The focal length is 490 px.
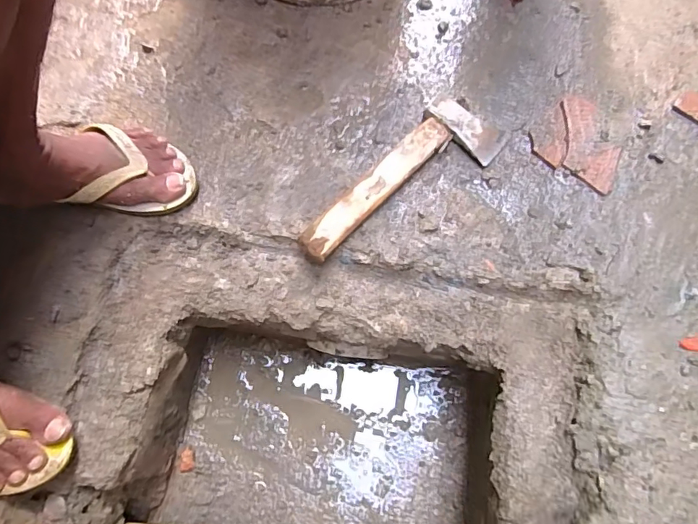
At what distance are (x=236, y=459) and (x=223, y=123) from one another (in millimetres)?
465

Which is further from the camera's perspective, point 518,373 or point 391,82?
point 391,82

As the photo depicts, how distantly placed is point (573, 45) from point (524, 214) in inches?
10.04

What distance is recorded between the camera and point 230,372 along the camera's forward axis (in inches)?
29.55

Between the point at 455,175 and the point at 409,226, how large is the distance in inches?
3.35

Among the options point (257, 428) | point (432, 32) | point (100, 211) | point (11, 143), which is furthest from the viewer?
point (257, 428)

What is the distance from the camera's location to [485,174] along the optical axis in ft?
1.91

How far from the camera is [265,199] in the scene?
575 millimetres

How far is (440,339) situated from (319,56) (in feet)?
1.28

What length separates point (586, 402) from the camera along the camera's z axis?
0.51 metres

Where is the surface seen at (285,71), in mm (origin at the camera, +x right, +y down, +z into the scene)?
(-82, -245, 632)

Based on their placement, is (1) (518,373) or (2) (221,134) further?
(2) (221,134)

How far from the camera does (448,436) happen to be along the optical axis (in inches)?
28.01

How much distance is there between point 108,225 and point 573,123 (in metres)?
0.56

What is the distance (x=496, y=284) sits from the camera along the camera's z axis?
0.55m

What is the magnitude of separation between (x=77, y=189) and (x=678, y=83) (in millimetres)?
722

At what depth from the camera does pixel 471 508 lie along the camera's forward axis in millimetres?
673

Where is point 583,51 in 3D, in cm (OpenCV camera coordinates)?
(30.3, -27.3, 64.1)

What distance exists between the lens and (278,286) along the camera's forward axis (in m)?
0.57

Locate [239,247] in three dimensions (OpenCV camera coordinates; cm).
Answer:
(-12.9, -1.7, 58.2)

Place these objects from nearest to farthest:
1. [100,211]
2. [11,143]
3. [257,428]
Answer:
[11,143], [100,211], [257,428]

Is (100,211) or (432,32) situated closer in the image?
(100,211)

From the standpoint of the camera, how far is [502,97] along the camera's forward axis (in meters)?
0.62
